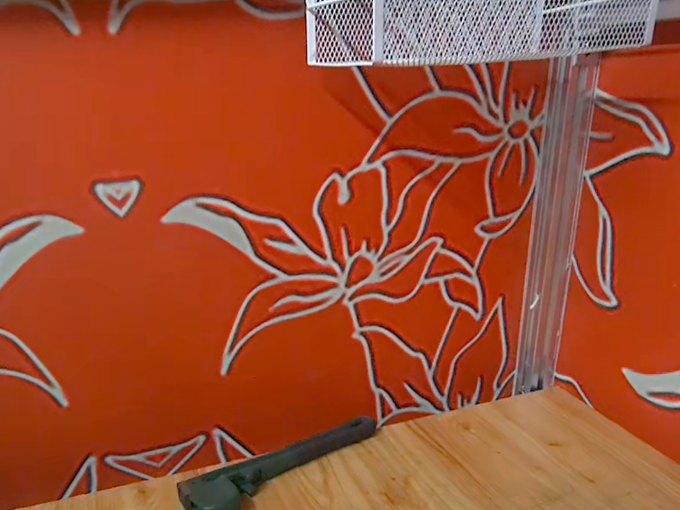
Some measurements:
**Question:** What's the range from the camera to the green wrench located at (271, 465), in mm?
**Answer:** 549

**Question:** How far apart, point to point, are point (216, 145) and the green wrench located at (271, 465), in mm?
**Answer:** 299

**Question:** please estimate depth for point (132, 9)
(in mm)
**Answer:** 516

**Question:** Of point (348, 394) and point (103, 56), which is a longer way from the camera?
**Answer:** point (348, 394)

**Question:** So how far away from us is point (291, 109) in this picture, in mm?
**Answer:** 591

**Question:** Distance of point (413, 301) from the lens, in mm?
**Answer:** 692

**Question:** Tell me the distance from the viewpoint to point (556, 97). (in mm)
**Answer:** 693

